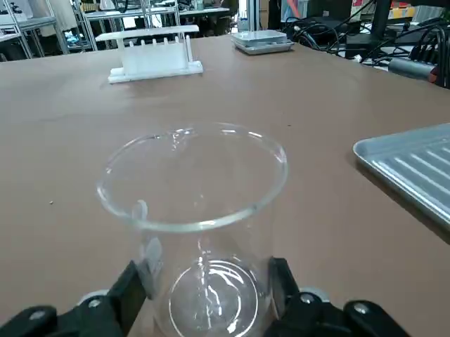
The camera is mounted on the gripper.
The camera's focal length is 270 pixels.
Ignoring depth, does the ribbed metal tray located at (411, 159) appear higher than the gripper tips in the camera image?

yes

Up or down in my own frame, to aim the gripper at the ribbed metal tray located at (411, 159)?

up

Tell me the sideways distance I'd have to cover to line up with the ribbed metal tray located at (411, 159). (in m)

0.199 right

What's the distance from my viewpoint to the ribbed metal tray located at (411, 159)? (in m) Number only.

0.277

